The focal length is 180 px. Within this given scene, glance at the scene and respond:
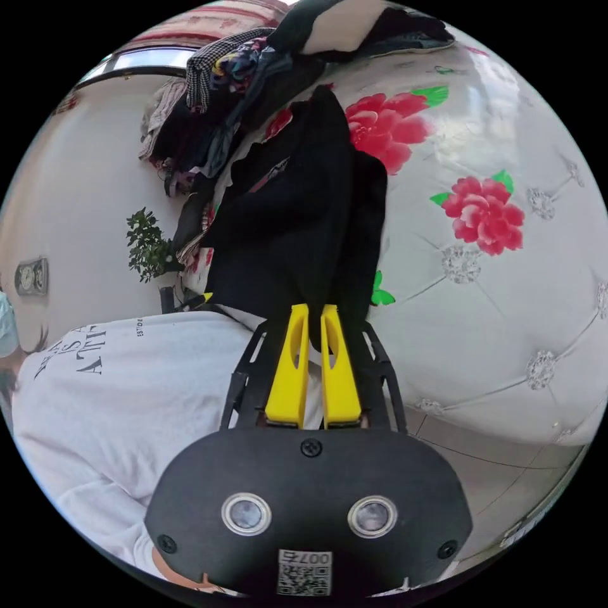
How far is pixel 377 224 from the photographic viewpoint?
19.1cm

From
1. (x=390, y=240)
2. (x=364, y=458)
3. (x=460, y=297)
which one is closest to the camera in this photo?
(x=364, y=458)

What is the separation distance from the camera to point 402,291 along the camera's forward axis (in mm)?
174

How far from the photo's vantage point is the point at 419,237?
0.523 ft

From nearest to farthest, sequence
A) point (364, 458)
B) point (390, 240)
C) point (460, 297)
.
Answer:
point (364, 458), point (460, 297), point (390, 240)

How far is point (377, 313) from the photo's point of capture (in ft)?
0.634

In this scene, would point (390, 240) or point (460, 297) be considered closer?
point (460, 297)

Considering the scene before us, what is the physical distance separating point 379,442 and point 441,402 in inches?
6.64

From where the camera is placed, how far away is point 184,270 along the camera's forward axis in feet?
3.693

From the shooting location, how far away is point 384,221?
0.620ft

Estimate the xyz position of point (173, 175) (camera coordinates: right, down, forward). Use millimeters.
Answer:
(-1019, -1054, 949)

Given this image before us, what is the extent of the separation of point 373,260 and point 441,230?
0.277 feet

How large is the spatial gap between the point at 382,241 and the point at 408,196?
0.066 metres

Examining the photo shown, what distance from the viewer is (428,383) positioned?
150 millimetres

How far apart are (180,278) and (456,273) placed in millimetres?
1711

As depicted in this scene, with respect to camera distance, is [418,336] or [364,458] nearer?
[364,458]

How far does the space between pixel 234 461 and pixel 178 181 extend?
178.2 cm

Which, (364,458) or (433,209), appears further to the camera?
(433,209)

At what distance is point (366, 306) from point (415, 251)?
3.28 inches

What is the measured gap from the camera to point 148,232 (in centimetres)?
85.5

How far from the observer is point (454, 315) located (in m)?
0.134

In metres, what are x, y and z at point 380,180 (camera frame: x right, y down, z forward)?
(0.101, -0.165, 0.181)

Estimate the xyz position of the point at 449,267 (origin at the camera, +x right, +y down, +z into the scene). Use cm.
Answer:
(14.6, -4.1, 13.8)
